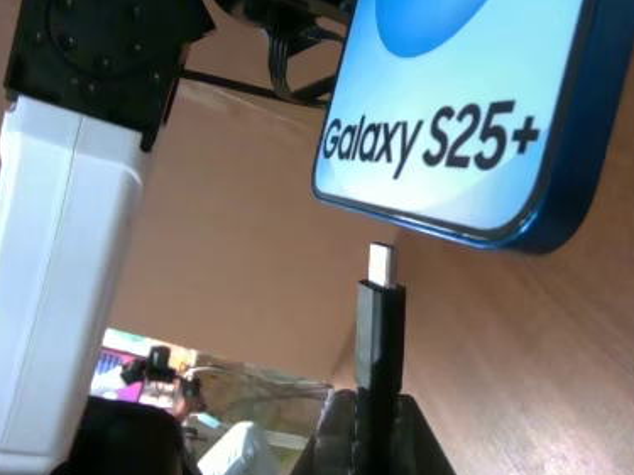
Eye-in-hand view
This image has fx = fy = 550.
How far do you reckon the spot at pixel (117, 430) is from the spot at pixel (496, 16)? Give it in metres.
About 0.320 m.
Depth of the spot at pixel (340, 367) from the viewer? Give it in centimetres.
About 93.0 cm.
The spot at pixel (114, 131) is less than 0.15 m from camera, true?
No.
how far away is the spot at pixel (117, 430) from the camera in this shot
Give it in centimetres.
About 32.8 cm.
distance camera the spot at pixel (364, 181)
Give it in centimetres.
About 10.1 cm.
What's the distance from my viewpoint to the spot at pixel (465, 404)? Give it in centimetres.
About 57.2 cm.
